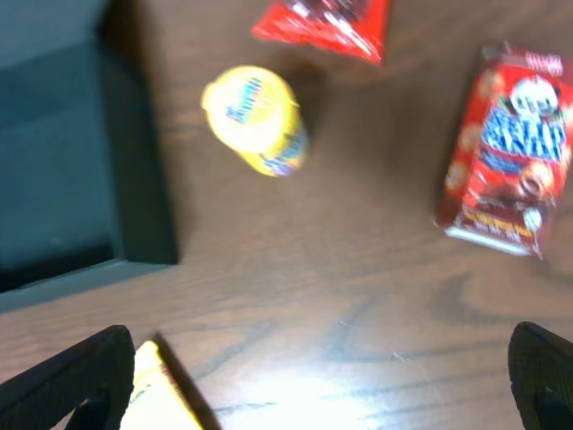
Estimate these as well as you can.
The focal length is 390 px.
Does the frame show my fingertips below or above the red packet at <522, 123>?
In the frame, the fingertips are below the red packet at <522, 123>.
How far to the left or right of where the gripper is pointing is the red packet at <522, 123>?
5.7 inches right or so.
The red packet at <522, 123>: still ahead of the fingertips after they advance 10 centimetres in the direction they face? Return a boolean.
True
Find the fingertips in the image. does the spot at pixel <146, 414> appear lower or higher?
In the image, the spot at pixel <146, 414> appears lower than the fingertips.
